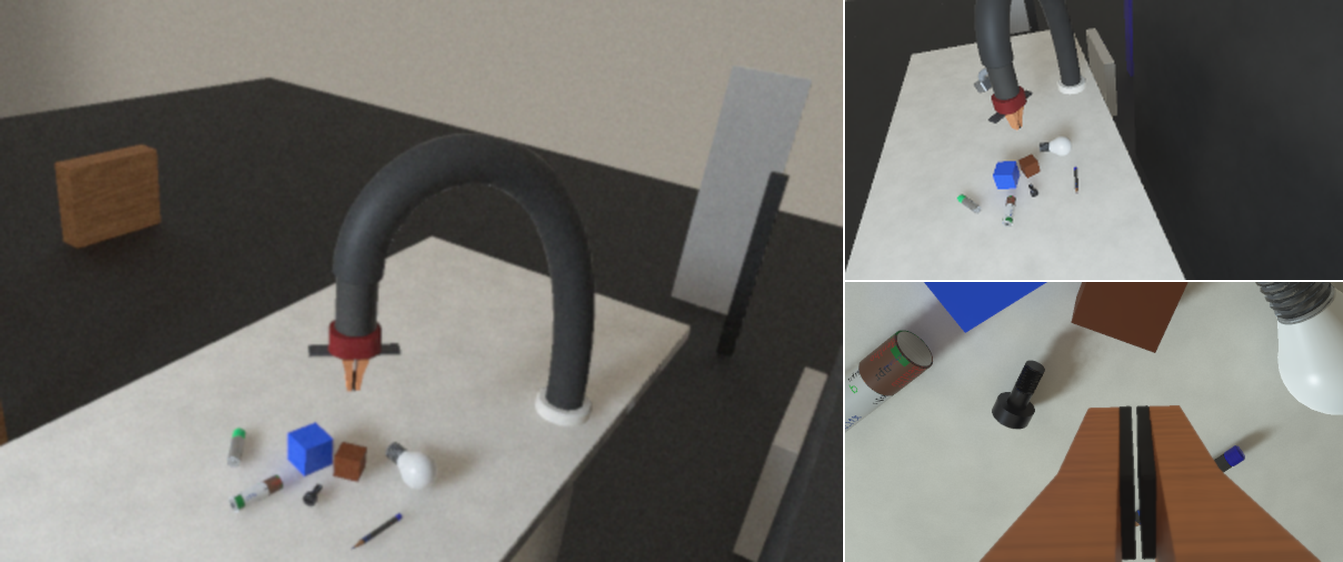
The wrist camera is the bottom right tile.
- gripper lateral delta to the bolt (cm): 5.1 to the left
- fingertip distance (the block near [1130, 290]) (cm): 10.3
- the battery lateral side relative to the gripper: left
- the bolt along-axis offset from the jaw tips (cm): 12.2
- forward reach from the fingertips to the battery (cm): 11.4
